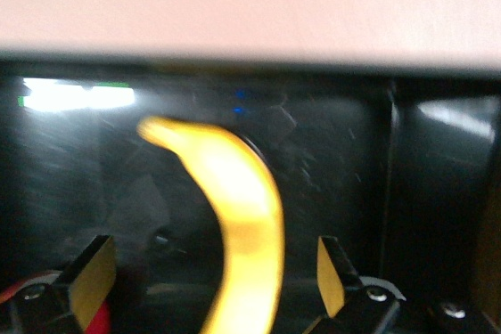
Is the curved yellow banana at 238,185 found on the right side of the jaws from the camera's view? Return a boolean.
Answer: true
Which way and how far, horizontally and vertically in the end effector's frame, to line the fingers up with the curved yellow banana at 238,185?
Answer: 10 mm right, then 26 mm up
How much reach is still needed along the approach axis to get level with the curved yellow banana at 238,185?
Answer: 32 mm
